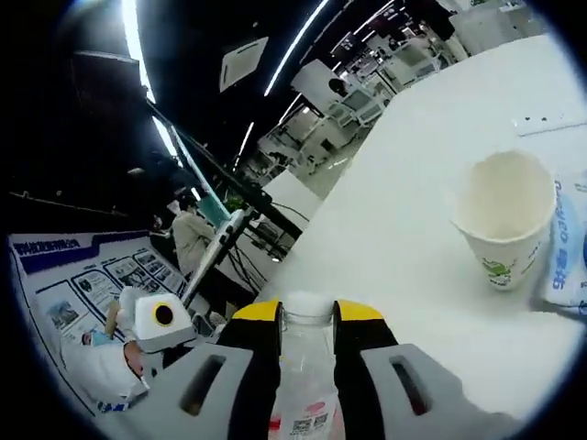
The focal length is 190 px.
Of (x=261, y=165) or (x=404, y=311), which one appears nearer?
(x=404, y=311)

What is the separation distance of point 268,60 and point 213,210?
3.97 m

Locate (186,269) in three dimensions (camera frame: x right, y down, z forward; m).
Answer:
(-1.158, 0.555, 1.610)

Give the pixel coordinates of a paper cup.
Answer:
(503, 220)

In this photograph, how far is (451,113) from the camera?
0.883 ft

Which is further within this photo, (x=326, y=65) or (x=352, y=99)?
(x=326, y=65)

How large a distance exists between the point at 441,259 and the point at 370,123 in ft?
9.20

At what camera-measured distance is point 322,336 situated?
0.20m

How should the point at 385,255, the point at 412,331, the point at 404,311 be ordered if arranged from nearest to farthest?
the point at 412,331, the point at 404,311, the point at 385,255

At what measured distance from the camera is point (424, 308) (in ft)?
0.43

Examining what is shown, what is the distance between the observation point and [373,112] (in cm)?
226.5

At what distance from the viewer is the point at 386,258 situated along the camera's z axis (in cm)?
21.3

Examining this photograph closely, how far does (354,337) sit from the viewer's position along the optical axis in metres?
0.07

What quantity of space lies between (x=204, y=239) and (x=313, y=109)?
4558 millimetres

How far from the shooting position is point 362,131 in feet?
11.57

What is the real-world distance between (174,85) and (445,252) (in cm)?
311.8

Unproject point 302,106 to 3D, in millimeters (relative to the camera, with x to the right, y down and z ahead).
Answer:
(-34, -3030, 4875)

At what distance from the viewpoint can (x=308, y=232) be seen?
445 millimetres
